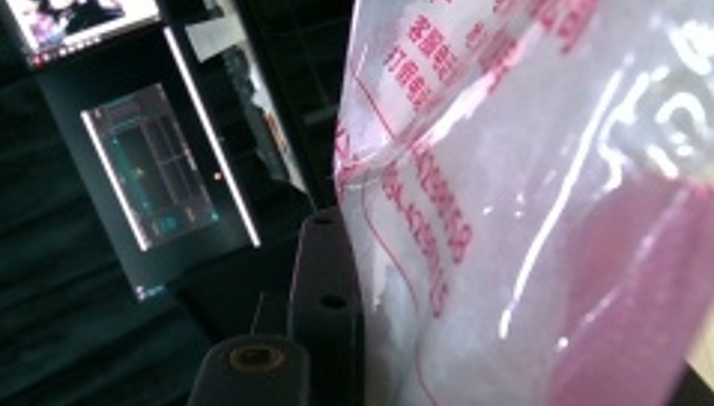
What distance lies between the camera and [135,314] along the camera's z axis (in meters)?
2.328

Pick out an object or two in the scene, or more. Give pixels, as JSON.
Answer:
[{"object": "bag", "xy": [545, 204]}]

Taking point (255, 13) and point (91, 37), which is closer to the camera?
point (255, 13)

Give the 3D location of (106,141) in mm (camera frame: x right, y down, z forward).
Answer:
(-680, -162, 1798)

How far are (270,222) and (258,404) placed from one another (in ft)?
6.122

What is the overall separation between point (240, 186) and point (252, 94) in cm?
39.8

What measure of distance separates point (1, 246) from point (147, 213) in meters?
0.804

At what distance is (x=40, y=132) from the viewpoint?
2233 mm

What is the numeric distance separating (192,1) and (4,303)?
1326mm

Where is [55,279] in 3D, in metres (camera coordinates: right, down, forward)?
(-1.067, 0.274, 2.301)

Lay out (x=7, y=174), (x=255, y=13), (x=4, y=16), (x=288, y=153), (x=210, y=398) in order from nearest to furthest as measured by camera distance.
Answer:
(x=210, y=398)
(x=255, y=13)
(x=288, y=153)
(x=4, y=16)
(x=7, y=174)

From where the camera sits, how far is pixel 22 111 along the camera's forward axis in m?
2.221

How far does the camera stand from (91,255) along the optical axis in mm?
2295

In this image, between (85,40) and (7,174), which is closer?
(85,40)

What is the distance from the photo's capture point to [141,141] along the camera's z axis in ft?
5.902

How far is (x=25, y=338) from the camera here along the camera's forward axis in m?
2.322

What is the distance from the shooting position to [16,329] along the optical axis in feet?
7.600

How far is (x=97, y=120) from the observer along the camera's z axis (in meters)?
1.789
